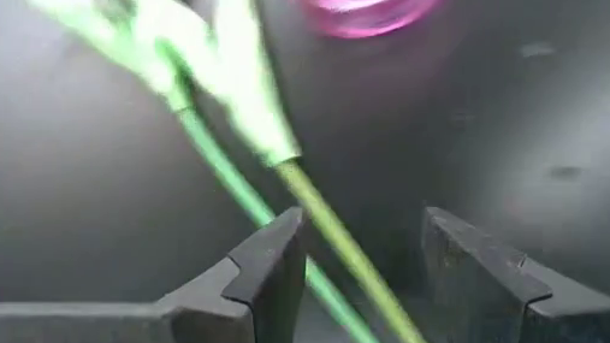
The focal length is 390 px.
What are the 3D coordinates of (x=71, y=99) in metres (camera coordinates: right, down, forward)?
(-0.110, -0.034, 0.191)

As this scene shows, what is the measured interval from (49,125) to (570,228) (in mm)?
224

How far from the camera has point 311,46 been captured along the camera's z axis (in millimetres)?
156

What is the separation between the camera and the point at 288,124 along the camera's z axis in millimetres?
156

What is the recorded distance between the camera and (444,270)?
0.087m

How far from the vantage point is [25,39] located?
0.675ft

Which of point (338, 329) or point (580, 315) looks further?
point (338, 329)

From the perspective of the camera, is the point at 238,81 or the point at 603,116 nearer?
the point at 603,116

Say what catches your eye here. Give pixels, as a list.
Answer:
- pink artificial tulip (308, 205)

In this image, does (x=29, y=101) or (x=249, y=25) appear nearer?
(x=249, y=25)

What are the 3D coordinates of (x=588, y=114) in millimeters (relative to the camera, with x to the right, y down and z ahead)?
(96, -19, 123)

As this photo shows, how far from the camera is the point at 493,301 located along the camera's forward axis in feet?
0.218

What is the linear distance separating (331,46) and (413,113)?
0.043m

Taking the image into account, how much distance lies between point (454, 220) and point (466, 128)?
5.5 cm

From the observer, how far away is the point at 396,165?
0.462 ft

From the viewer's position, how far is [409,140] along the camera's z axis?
0.141 meters

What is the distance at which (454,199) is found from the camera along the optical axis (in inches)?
5.25

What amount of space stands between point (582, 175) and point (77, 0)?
0.223 metres
